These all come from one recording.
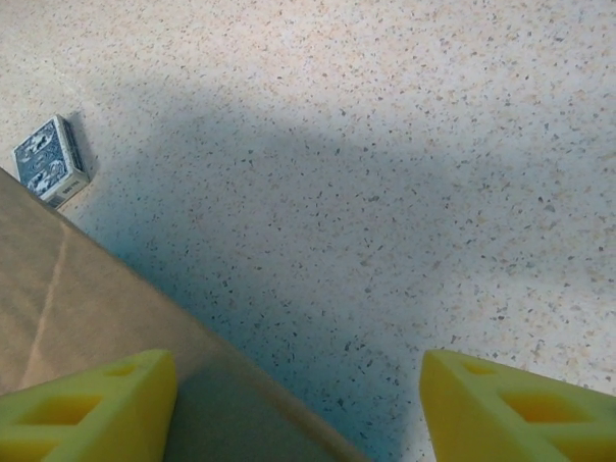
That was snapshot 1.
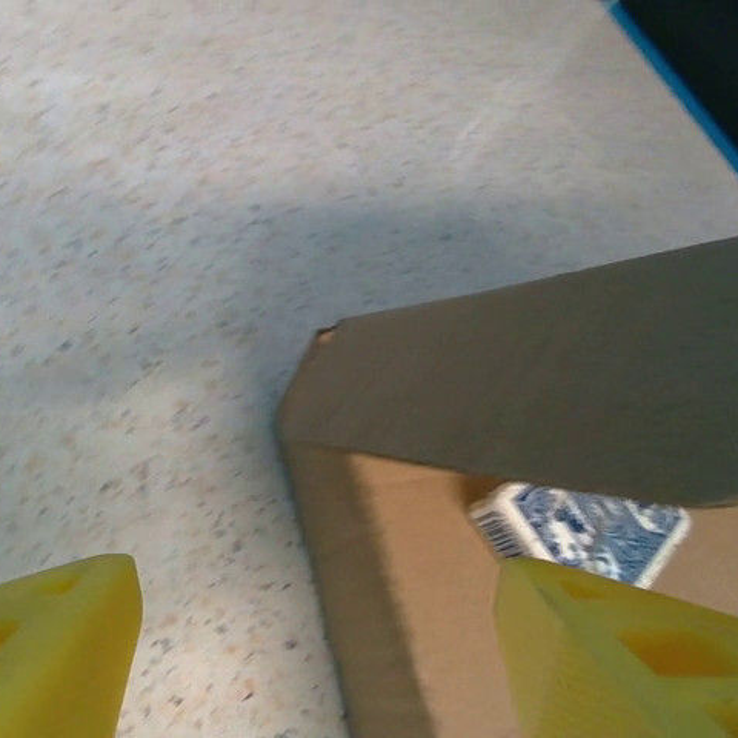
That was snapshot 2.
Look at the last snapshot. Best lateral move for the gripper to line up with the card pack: right.
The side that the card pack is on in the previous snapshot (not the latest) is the left.
